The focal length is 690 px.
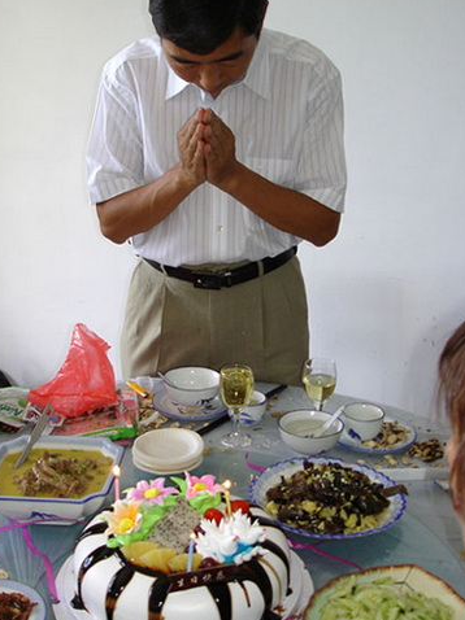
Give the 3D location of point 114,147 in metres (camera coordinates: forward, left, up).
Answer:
(2.09, 0.35, 0.49)

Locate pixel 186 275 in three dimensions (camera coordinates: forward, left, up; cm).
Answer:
(220, 15, 11)

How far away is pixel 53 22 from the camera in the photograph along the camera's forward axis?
3.41 metres

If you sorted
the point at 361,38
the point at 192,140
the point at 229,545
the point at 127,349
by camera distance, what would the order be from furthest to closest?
the point at 361,38
the point at 127,349
the point at 192,140
the point at 229,545

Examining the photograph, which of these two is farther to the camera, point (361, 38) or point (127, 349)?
point (361, 38)

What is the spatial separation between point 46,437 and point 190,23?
1045mm

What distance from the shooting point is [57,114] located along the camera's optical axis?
3.57 metres

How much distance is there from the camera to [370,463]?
165cm

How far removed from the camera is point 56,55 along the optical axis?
11.4 ft

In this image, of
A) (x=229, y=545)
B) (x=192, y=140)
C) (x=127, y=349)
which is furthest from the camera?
(x=127, y=349)

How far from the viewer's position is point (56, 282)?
3.91 m

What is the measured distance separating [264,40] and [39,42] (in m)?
1.80

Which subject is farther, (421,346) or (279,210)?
(421,346)

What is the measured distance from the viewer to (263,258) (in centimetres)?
222

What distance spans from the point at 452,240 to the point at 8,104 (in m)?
2.38

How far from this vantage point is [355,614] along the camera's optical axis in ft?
3.58

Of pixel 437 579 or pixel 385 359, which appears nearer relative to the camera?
pixel 437 579

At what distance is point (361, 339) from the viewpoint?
10.4 ft

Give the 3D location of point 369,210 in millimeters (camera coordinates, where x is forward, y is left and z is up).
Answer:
(2990, -583, 422)

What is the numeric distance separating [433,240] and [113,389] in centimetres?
159

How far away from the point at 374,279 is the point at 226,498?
198cm

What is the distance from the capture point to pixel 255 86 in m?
2.10

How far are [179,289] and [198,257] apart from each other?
13cm
